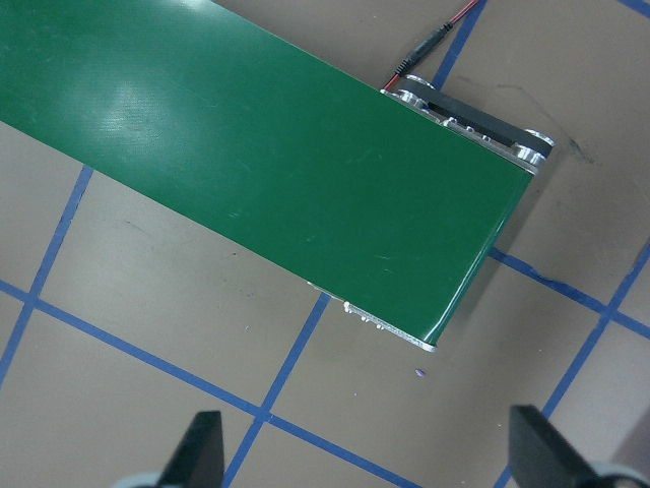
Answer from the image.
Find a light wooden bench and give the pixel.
Not in this picture.

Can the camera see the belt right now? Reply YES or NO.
YES.

